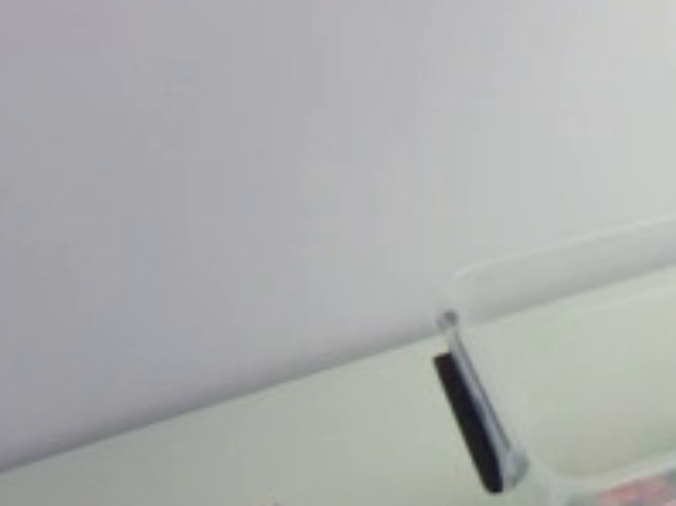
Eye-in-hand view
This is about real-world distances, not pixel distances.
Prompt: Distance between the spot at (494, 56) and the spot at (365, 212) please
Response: 0.169 metres

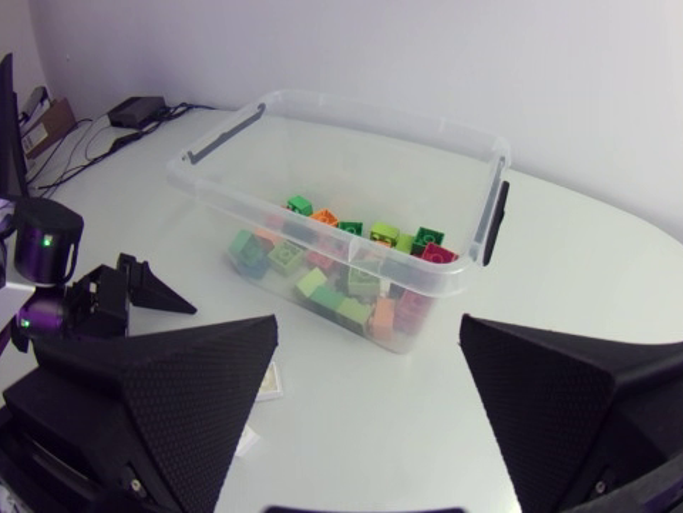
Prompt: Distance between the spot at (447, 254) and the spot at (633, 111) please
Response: 0.424 metres

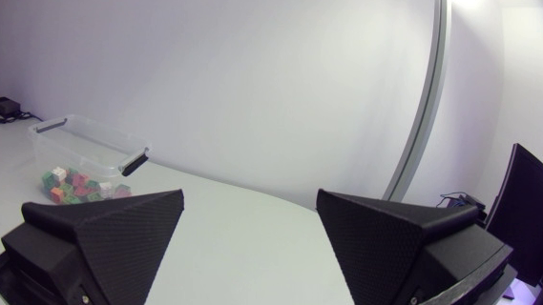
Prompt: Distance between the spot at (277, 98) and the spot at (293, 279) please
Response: 0.552 metres

